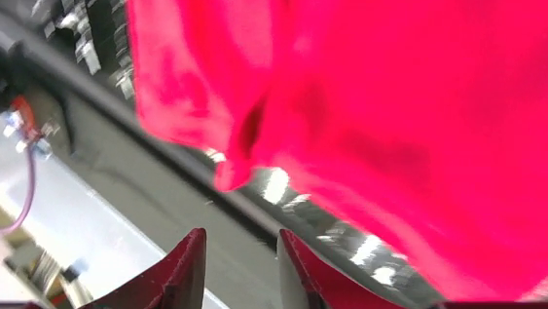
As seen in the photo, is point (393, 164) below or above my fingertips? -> In the photo, point (393, 164) is above the fingertips.
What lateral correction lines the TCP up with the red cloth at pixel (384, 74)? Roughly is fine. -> 5 centimeters right, more or less.
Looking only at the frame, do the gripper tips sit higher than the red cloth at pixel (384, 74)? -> No.
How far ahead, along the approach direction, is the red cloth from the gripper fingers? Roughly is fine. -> Around 3 centimeters forward.
